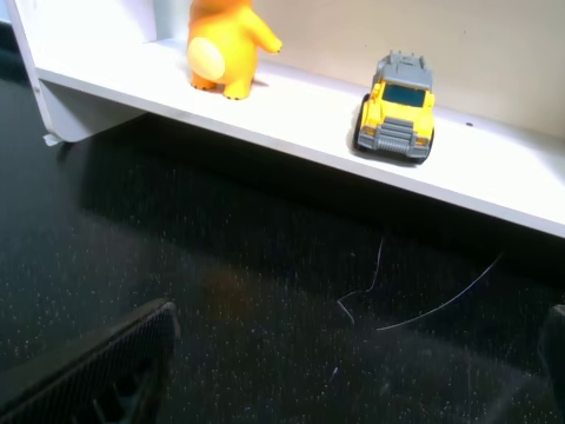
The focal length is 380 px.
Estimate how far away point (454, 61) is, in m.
0.42
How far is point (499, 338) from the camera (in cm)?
29.8
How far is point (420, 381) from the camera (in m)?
0.26
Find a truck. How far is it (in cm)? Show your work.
Pixel: (398, 106)
Opposite edges: (365, 98), (433, 113)
Span in pixels = √((433 − 365)² + (113 − 98)²) = 70 px
Physical span ≈ 5.5 cm
Distance = focal length × physical span ÷ span in pixels = 380 × 5.5 ÷ 70 = 29.9 cm
